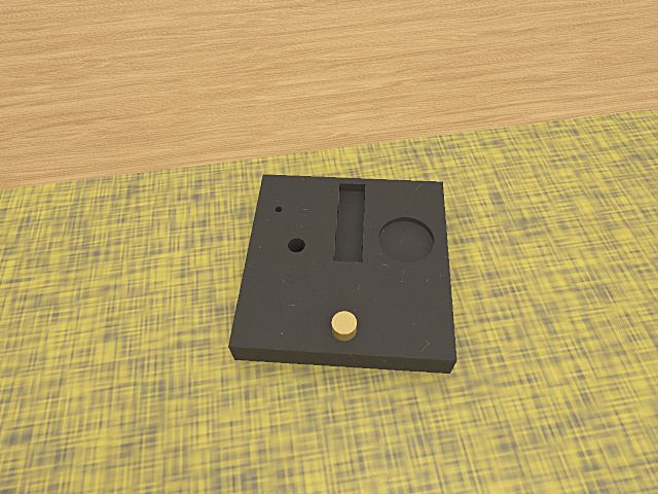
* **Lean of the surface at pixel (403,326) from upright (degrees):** 90 deg
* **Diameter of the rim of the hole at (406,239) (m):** 0.030 m
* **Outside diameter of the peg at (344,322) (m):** 0.012 m
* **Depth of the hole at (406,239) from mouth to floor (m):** 0.004 m
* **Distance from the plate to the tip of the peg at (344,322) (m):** 0.008 m
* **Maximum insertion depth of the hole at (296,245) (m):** 0.012 m
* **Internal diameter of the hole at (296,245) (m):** 0.009 m
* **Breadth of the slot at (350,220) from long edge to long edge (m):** 0.015 m
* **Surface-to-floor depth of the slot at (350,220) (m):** 0.006 m
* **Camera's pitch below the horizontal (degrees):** 56 deg
